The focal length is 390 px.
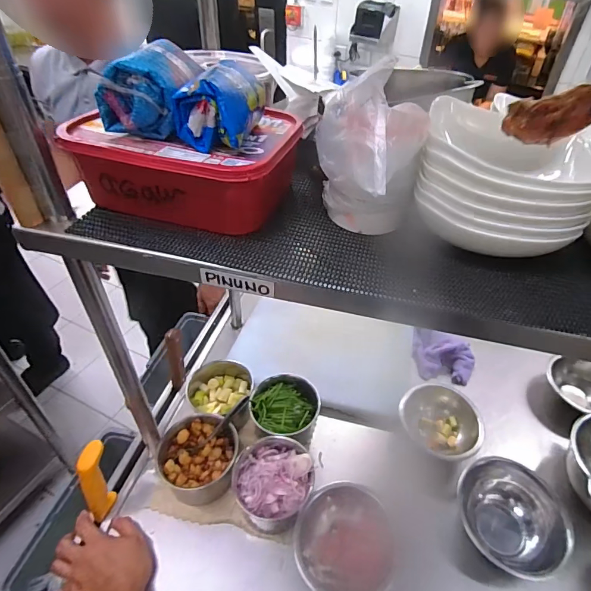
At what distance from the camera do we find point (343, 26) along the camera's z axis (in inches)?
84.10

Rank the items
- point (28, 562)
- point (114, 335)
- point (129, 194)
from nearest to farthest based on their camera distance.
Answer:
point (129, 194), point (114, 335), point (28, 562)

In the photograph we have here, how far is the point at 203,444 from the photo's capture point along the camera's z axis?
2.290 feet

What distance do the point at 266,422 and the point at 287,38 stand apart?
8.040 feet

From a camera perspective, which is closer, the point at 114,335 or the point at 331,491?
the point at 114,335

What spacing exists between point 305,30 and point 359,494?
8.360 ft

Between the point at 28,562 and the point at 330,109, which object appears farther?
the point at 28,562

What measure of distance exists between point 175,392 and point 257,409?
8.24 inches

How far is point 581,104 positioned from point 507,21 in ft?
8.368

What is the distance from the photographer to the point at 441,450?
0.750 meters

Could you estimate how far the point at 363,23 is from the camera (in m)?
1.857

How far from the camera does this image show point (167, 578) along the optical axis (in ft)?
2.059

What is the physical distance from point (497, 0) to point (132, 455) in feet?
8.967

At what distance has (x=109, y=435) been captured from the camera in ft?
3.739

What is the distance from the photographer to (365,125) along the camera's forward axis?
28.5cm

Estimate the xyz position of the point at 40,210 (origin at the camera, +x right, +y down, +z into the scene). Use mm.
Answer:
(-229, -79, 379)

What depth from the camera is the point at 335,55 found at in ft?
7.331

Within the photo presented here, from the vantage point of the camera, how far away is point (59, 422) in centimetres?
152.4

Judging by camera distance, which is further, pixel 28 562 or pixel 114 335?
pixel 28 562

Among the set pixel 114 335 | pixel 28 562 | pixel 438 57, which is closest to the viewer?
pixel 114 335

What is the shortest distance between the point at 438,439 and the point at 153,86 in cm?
74.0

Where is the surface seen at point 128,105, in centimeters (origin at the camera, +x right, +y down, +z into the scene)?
(-13.9, -16.2, 33.9)

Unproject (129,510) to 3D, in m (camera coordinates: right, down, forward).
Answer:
(-0.263, 0.347, 0.688)
